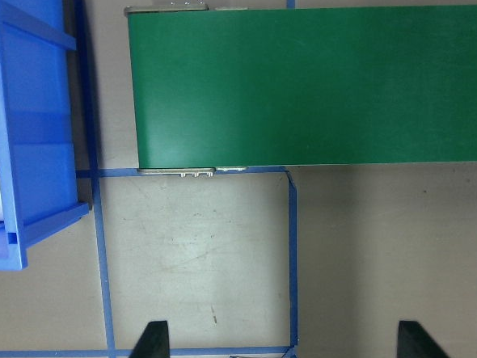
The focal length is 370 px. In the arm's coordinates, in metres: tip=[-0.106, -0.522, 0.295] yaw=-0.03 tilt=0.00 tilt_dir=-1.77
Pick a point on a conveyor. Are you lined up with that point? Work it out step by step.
Conveyor: pixel (320, 80)
Where the gripper would land: (269, 211)
Error right in the image ≈ 0.051 m
Error up in the image ≈ 0.143 m
Image right, in the arm's axes = (cos(yaw), sin(yaw)) = (cos(-0.03), sin(-0.03)) = (1.000, -0.030)
Image up, in the arm's axes = (-sin(yaw), cos(yaw)) = (0.030, 1.000)
Move = error right · image right + error up · image up = 0.051 · (1.000, -0.030) + 0.143 · (0.030, 1.000) = (0.055, 0.141) m
New position = tip + move = (-0.106, -0.522) + (0.055, 0.141) = (-0.051, -0.381) m
Distance to move = √(0.055² + 0.141²) = 0.151 m
Lined up (within 0.02 m)? 0.151 ≥ 0.02, so no
